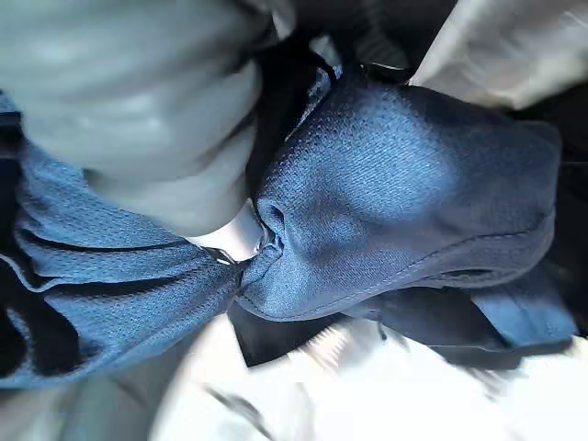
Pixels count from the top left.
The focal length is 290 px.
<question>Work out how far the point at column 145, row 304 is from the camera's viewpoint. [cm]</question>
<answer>Approximately 9.8 centimeters.</answer>
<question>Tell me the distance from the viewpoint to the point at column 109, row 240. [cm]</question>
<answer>Approximately 8.9 centimeters.</answer>
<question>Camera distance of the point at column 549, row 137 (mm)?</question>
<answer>Approximately 104 millimeters.</answer>
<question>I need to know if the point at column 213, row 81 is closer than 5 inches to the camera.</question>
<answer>Yes.</answer>
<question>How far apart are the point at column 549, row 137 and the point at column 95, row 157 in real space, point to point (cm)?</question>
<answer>Approximately 14.4 centimeters.</answer>
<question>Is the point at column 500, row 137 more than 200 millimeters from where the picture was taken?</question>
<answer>No.</answer>
